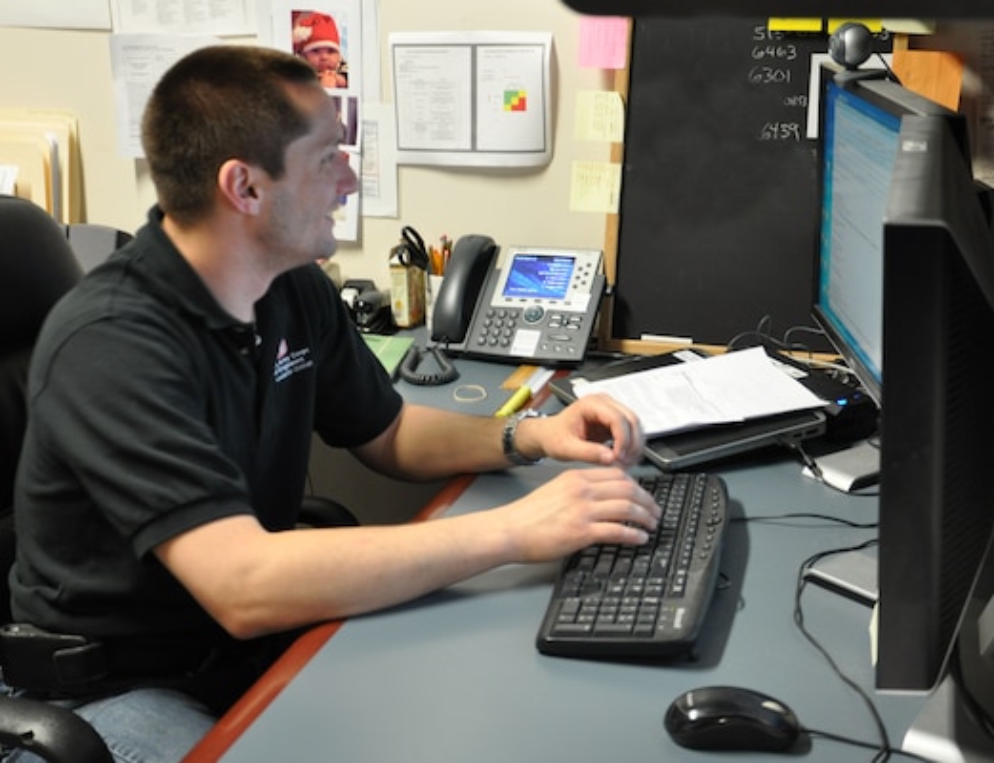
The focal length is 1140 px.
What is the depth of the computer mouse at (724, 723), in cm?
93.8
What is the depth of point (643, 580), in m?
1.14
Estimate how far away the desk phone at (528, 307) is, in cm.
198.7
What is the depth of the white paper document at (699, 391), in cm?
160.9
